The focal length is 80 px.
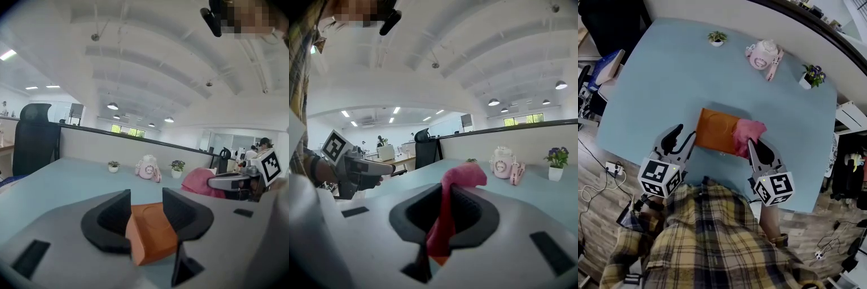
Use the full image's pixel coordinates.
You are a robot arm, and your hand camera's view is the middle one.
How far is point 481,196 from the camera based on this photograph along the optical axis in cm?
6.5

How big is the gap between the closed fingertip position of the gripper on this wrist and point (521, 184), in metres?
0.408

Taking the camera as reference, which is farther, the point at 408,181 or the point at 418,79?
the point at 418,79

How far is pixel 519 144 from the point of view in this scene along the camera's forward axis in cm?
36.4

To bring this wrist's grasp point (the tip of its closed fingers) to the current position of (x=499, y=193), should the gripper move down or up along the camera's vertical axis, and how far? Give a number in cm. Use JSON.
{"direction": "down", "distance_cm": 15.3}

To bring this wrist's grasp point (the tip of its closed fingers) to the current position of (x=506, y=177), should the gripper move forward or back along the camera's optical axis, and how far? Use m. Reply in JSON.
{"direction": "forward", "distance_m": 0.199}

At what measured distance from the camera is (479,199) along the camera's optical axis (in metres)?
0.061

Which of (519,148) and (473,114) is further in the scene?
(473,114)

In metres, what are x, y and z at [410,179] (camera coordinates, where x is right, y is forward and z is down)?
(-0.169, 0.593, 0.250)

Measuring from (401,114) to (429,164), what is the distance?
17.924 ft

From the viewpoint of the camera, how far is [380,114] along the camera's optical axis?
4861 mm

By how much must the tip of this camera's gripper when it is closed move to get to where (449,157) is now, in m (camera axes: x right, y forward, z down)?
(0.168, 0.824, 0.099)

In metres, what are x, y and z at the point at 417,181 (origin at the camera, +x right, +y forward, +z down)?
(-0.110, 0.541, 0.243)

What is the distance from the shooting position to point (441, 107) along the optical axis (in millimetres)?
3585

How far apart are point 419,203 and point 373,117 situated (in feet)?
21.246

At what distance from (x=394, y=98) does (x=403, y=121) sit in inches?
138.14

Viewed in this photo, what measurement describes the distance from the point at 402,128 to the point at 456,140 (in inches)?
223.01

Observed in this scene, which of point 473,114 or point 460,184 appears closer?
point 460,184

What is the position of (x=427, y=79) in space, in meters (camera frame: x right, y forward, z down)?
(-0.338, 2.908, -2.586)

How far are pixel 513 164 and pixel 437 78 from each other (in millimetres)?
4051

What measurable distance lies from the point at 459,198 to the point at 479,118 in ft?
19.729

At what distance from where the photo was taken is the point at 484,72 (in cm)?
248.5

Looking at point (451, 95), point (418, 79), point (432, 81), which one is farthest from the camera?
point (451, 95)

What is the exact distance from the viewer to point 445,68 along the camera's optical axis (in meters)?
2.590

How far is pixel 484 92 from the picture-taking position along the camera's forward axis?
372.9 centimetres

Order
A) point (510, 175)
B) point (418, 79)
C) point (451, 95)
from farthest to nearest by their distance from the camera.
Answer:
point (451, 95)
point (418, 79)
point (510, 175)

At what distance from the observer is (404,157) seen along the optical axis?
1589 mm
